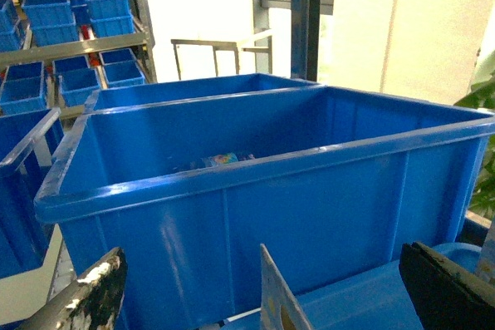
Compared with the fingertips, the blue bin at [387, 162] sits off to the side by 13.9 cm right.
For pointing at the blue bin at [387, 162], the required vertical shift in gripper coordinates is down.
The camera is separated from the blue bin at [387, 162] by 32.6 cm.
